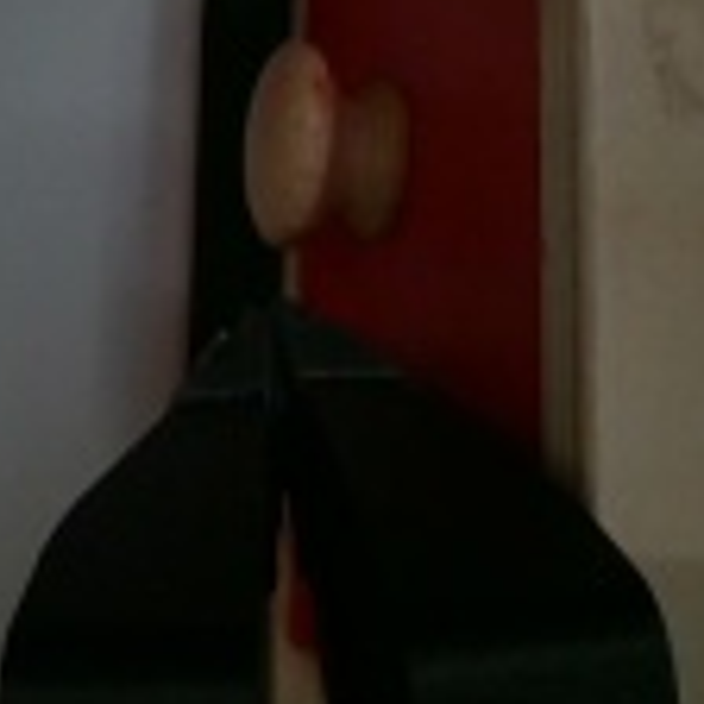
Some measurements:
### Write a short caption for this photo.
A robot gripper with dark fingers points towards a round knob in a dim scene.

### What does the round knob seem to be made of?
Light wood

### Which has the lower depth value, the drawer knob at 323,141 or point 135,160? Answer in a sentence.
Of point 135,160 and the drawer knob at 323,141, the one nearer the lens is the drawer knob at 323,141.

### Looking at this photo, what's the depth of point 22,34? (in cm) Tell me briefly.
Point 22,34 is at a depth of 18.5 cm.

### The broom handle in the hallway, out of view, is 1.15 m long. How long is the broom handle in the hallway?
The broom handle is 1.15 m long.

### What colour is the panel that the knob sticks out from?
Dark red

